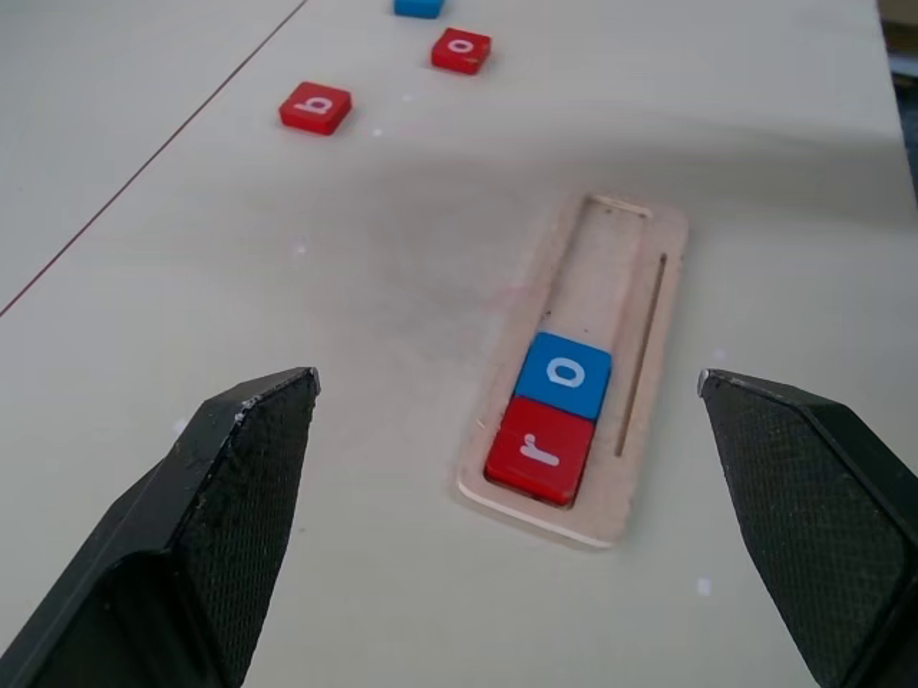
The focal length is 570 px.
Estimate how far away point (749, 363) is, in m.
0.230
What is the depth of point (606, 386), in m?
0.215
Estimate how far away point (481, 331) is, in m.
0.236
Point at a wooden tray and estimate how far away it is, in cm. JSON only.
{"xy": [604, 278], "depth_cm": 25.0}
